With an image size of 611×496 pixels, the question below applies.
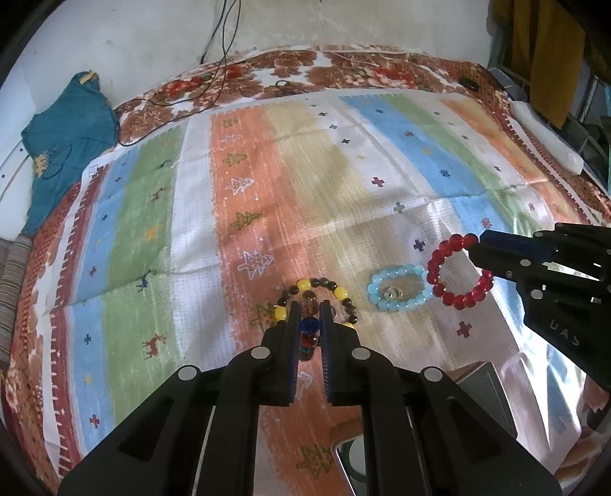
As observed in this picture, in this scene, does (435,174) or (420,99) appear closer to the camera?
(435,174)

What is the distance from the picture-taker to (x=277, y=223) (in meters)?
0.29

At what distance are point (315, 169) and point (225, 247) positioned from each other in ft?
0.57

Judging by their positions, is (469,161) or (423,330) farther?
(469,161)

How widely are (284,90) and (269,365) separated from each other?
65.7 centimetres

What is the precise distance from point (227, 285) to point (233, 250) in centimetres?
4.5

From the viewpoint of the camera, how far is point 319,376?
7.74 inches

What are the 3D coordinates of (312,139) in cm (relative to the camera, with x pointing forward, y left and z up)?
(38.1, -0.6, 19.9)

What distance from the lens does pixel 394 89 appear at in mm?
549

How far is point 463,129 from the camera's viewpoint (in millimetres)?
448

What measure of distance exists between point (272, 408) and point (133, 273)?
23.8 centimetres

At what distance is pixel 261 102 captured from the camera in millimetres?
483

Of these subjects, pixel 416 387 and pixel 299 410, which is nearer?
pixel 416 387

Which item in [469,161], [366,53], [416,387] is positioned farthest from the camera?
[366,53]

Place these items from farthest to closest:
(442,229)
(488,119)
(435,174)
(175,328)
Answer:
(488,119), (435,174), (442,229), (175,328)

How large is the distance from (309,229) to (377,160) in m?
0.18

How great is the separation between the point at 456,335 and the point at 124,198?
54.7 cm

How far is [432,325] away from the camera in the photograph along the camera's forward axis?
21.6 centimetres

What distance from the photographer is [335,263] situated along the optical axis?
10.16 inches

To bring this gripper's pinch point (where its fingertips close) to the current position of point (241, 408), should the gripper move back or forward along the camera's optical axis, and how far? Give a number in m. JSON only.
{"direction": "back", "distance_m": 0.080}

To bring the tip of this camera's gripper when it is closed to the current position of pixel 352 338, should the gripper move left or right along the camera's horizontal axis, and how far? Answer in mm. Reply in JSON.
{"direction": "right", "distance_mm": 18}

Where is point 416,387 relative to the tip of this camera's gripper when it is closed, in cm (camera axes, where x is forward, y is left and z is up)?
(-6.8, -3.5, -1.0)

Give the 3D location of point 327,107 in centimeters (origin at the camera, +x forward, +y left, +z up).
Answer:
(45.5, -4.1, 32.3)

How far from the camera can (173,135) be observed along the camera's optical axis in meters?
0.41

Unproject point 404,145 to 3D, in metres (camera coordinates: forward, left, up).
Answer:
(0.376, -0.176, 0.196)

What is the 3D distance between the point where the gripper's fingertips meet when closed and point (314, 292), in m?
0.11

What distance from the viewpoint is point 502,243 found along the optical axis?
118 millimetres
